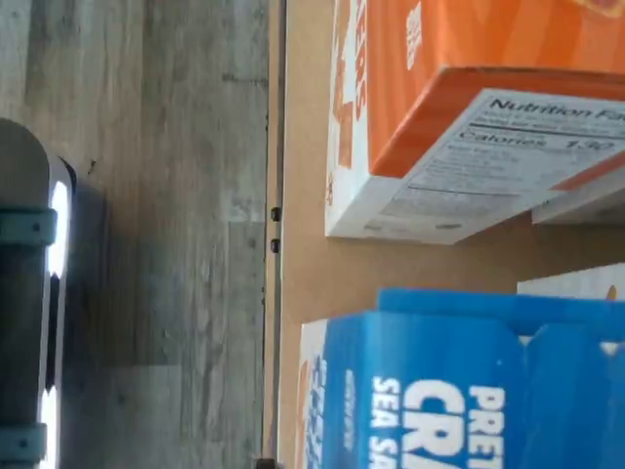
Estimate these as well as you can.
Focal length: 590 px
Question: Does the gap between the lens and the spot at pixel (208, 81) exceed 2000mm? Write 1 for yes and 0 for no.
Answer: 0

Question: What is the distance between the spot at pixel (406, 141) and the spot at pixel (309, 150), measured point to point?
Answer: 174mm

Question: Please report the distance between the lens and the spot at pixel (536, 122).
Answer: 142mm

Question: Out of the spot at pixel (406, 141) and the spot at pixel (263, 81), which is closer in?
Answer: The spot at pixel (406, 141)

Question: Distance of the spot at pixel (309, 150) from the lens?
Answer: 330mm

